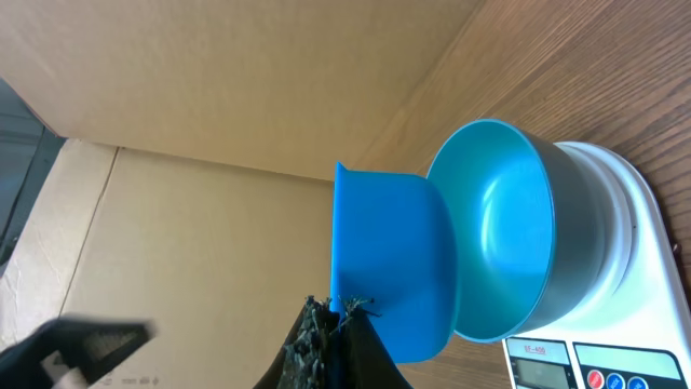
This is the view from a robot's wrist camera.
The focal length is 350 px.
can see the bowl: YES
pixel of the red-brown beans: no red-brown beans visible
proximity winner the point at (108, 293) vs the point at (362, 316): point at (362, 316)
